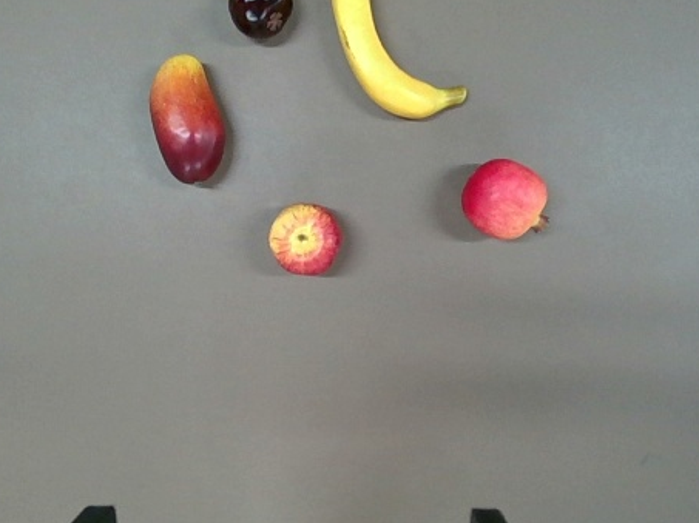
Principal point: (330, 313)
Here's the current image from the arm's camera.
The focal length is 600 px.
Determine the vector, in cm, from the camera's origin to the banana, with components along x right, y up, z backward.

[6.6, 21.4, -57.5]

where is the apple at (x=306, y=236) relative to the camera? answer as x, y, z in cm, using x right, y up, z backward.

[-2.3, 7.3, -57.3]

